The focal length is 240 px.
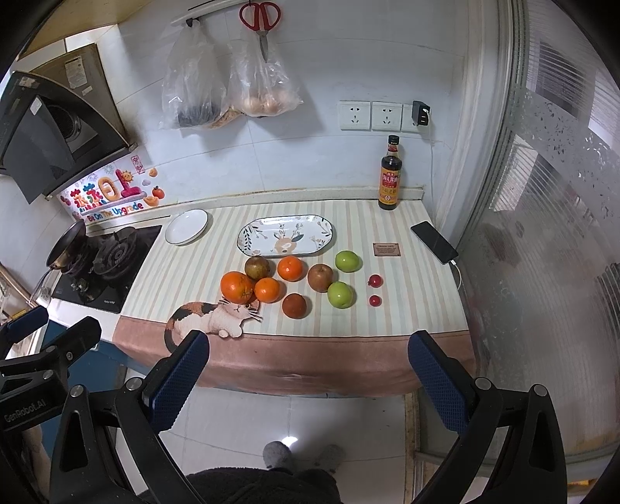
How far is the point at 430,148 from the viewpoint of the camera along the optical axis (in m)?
0.617

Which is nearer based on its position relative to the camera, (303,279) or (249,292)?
(249,292)

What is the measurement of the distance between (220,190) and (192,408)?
115.7 centimetres

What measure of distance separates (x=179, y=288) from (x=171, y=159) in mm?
446

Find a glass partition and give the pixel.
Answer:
(543, 252)

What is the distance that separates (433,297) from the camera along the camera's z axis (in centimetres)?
53.4

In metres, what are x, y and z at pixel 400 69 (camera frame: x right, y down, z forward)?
(0.236, -0.504, 0.437)

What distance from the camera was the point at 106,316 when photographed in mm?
578

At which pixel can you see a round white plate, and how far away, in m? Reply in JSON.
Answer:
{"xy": [186, 232], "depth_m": 0.772}

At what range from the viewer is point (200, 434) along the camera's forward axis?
961mm

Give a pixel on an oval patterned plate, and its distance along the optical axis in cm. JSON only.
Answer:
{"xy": [286, 240], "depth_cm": 68.9}

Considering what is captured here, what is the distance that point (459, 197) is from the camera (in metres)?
0.587

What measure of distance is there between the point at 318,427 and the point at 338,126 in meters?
1.255

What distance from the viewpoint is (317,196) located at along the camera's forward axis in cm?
79.3

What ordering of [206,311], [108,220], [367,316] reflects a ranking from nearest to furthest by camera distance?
[367,316] < [206,311] < [108,220]

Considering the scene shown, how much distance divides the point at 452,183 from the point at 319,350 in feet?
1.901

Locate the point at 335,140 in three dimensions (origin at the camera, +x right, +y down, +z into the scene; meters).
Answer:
(0.077, -0.360, 0.636)

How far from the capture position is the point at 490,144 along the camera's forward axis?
427 millimetres

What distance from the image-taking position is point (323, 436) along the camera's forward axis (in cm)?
94.9

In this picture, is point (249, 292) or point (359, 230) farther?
point (359, 230)
